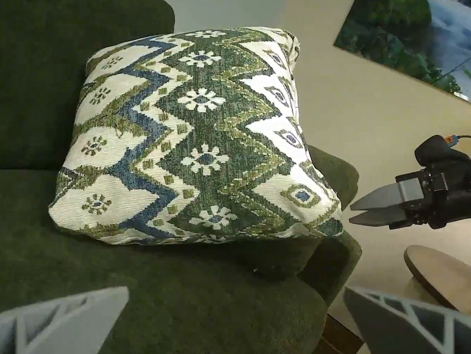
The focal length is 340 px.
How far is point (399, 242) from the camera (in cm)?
147.2
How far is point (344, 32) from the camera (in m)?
1.548
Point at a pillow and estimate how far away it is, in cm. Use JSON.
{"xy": [187, 151], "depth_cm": 43.9}
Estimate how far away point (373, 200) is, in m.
0.401
